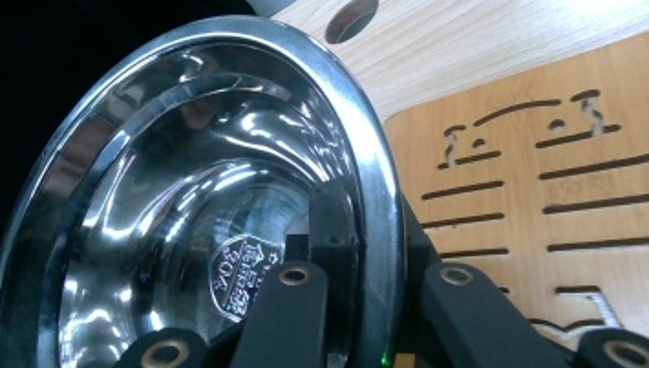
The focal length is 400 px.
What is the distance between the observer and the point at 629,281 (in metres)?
0.124

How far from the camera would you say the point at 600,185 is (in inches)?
5.63

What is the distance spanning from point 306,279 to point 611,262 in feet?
0.368

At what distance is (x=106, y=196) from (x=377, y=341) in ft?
0.521

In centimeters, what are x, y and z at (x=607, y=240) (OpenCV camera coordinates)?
(9.4, 1.9, 13.3)

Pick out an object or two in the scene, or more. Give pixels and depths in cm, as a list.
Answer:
- light wooden trivet [573,180]: 15.0 cm
- bowl [169,211]: 18.8 cm

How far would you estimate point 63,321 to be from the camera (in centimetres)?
16.9

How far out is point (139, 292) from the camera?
18.2 cm

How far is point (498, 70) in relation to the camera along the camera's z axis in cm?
20.0

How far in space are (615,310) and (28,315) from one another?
0.718ft

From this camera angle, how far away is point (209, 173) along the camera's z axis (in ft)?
0.608

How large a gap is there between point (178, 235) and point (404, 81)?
15.4cm

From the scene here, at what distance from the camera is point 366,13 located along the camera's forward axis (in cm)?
30.4

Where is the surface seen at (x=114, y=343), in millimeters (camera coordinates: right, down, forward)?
(-94, 71, 172)

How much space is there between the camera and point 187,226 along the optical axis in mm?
186

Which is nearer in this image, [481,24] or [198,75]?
[198,75]

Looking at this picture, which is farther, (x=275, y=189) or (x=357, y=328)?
(x=275, y=189)

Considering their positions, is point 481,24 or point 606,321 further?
point 481,24
